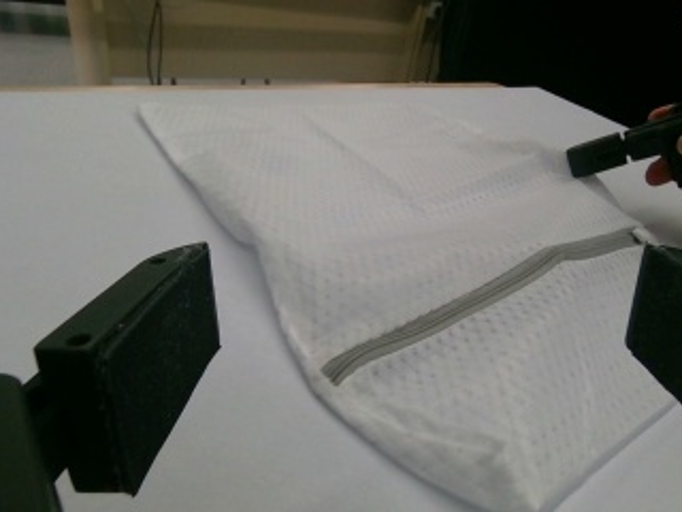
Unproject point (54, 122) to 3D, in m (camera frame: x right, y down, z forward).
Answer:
(-0.216, -0.101, 0.365)

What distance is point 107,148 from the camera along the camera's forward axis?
0.343m

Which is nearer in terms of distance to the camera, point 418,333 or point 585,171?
point 418,333

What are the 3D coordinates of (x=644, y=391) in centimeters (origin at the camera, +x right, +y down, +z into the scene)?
(15.4, 6.9, 22.2)

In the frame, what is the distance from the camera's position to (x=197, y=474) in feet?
0.548

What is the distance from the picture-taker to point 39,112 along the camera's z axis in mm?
375

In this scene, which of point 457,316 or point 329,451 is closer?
point 329,451

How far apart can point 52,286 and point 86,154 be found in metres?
0.138

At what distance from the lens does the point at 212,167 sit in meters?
0.337

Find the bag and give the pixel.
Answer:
[403, 214]

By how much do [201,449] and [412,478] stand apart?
80 millimetres

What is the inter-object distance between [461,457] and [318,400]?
0.063m

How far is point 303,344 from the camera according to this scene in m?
0.218

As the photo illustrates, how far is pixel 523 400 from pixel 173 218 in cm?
21.9

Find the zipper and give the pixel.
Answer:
(478, 299)

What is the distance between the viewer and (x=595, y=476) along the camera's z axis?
0.182 meters

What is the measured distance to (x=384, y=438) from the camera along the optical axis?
18.5 cm

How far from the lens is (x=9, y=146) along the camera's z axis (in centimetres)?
32.9

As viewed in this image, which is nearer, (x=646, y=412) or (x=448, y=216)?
(x=646, y=412)
